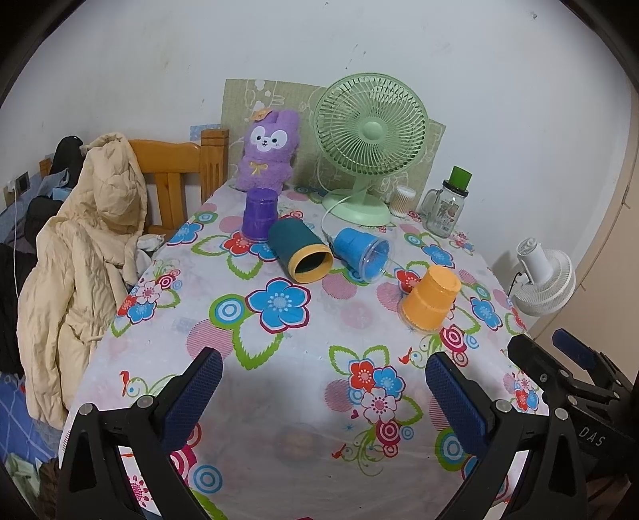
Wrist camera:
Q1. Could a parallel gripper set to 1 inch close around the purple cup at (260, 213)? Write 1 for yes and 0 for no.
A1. 0

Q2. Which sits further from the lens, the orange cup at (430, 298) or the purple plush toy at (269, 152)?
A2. The purple plush toy

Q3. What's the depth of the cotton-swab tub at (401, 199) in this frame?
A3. About 0.596 meters

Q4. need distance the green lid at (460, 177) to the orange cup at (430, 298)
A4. About 0.388 meters

